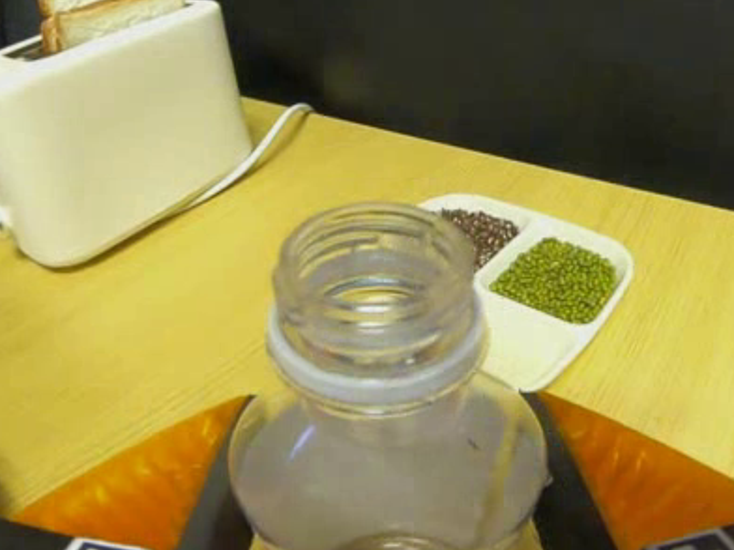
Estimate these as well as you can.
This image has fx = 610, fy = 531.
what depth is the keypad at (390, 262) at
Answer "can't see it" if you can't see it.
can't see it

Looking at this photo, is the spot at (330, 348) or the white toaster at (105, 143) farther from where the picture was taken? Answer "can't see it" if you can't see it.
For the spot at (330, 348) versus the white toaster at (105, 143), the deeper object is the white toaster at (105, 143).

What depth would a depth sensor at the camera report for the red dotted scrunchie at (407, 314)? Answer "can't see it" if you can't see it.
can't see it

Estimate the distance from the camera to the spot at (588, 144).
The scene depth at the spot at (588, 144) is 49.0 cm.

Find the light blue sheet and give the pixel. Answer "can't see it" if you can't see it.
can't see it

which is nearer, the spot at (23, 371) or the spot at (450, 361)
The spot at (23, 371) and the spot at (450, 361) differ in depth, and the closer of them is the spot at (450, 361).

